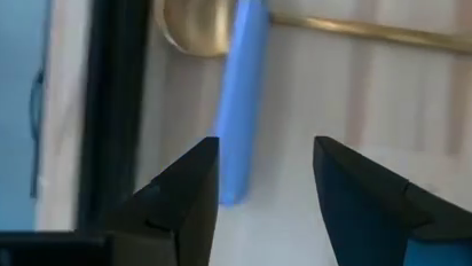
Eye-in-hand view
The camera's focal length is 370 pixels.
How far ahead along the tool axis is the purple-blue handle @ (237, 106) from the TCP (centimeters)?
The purple-blue handle @ (237, 106) is 3.6 cm ahead.
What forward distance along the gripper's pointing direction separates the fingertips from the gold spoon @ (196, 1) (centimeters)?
I'd say 4.5 cm.
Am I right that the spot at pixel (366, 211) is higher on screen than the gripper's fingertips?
No.
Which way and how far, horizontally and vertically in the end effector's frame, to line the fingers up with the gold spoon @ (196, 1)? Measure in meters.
Shift 0.025 m to the left and 0.039 m up.
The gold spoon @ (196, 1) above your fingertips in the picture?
Yes.
